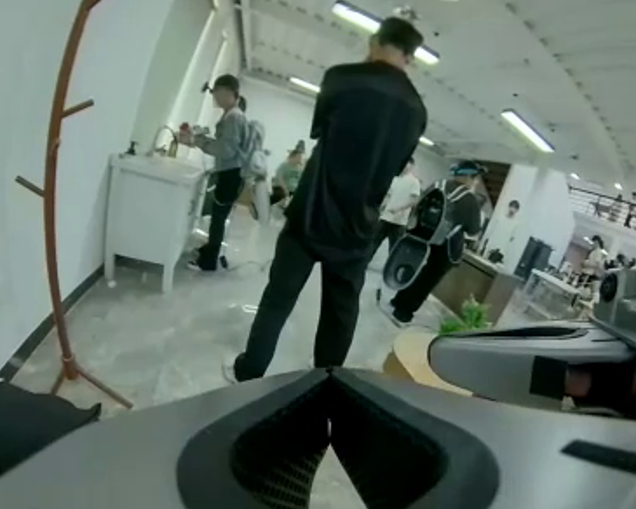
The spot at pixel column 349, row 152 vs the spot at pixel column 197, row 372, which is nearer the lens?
spot at pixel column 349, row 152

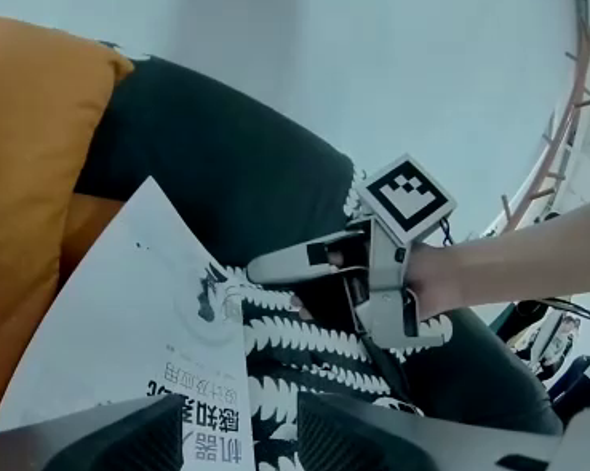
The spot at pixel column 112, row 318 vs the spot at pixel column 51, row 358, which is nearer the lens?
spot at pixel column 51, row 358

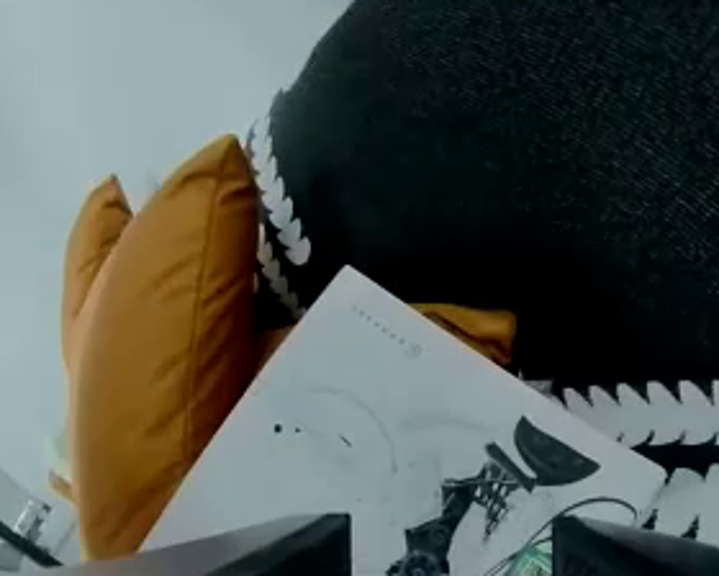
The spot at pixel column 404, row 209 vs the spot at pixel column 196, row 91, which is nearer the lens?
spot at pixel column 404, row 209

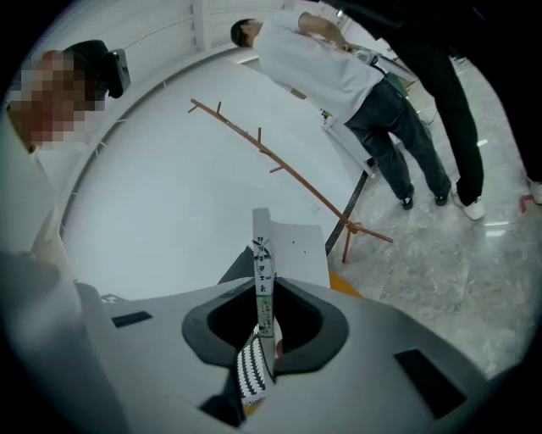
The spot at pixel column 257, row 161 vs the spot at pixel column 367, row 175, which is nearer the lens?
spot at pixel column 257, row 161

